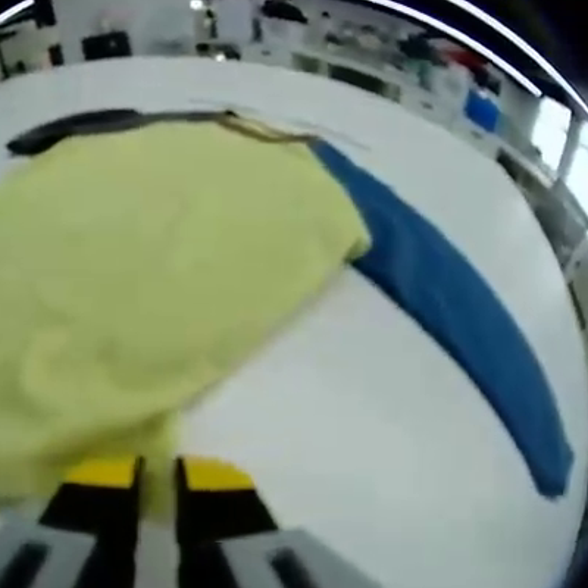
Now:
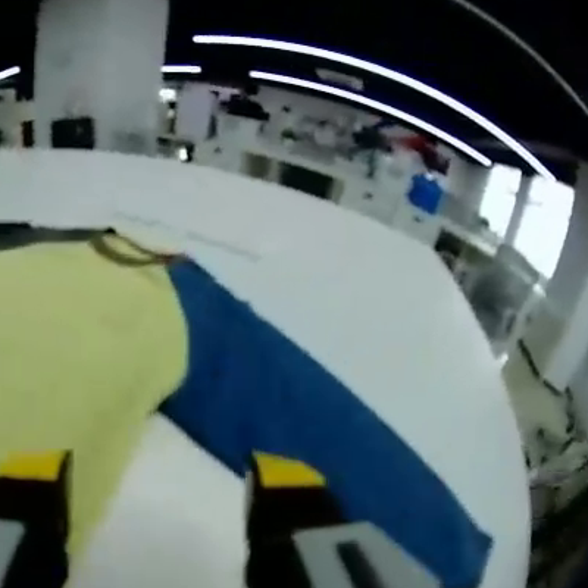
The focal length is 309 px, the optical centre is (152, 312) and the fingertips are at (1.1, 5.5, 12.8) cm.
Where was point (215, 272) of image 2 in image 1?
[350, 156]
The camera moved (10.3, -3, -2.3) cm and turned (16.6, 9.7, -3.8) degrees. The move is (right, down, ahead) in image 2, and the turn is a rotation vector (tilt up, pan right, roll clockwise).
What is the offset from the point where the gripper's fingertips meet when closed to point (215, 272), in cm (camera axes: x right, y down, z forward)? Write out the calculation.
Match in image 1: (350, 156)
Lens distortion: too large to triangulate
Depth ≈ 36.2 cm
Right of the camera ≈ 7.6 cm
Down from the camera ≈ -4.7 cm
From the fingertips = (right, down, depth) - fingertips = (7.6, -4.7, 36.2) - (1.1, 5.5, 12.8) = (6.5, -10.2, 23.4) cm
Is that point where the fingertips would close? no
